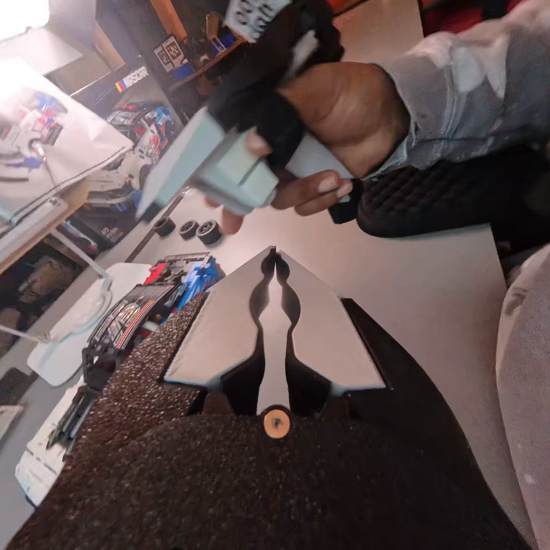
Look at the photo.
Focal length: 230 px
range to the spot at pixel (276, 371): 22cm
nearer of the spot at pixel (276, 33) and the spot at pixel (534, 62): the spot at pixel (276, 33)
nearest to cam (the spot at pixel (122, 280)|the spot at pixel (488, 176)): the spot at pixel (488, 176)
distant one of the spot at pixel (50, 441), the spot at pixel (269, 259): the spot at pixel (50, 441)
